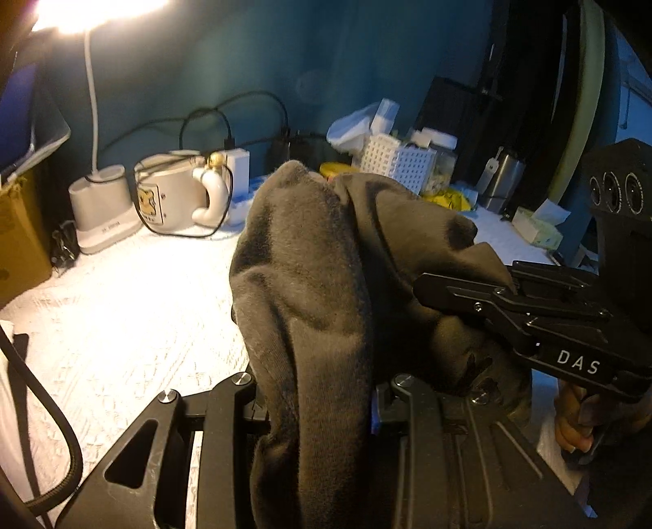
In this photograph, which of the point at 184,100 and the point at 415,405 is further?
the point at 184,100

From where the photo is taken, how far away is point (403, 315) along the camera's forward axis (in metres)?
0.125

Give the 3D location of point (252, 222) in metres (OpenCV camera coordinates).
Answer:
(-0.031, -0.020, 0.103)

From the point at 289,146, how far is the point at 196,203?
140 mm

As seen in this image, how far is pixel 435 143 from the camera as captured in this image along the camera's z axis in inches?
13.30

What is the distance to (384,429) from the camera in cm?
6.4

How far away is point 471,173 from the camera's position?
540 millimetres

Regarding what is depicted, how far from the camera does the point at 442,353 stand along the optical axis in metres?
0.113

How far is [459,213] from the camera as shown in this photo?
0.427 meters

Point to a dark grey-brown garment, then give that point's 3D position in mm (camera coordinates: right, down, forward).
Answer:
[322, 285], at (-1, 5, 86)

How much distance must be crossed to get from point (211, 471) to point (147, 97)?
0.367 meters

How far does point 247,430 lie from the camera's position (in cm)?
6.4

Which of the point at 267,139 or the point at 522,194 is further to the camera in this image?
the point at 522,194

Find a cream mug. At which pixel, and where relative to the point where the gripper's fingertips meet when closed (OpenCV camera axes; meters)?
[171,200], offset (-0.174, -0.114, 0.111)

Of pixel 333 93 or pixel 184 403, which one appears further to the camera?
pixel 333 93

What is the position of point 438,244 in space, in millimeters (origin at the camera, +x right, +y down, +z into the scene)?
(58, -13, 118)

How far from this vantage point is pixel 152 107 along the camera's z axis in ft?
0.709

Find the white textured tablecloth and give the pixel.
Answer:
(122, 309)

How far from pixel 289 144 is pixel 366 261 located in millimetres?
247

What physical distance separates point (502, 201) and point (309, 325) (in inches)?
23.78
